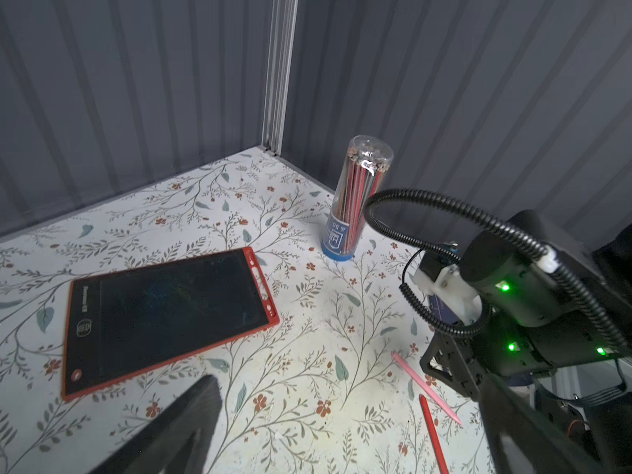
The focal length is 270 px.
TCP line-up move for the red stylus @ x=423, y=399 - 10.3 cm right / 25.9 cm down
TCP approach distance the red stylus @ x=423, y=399 - 16.6 cm
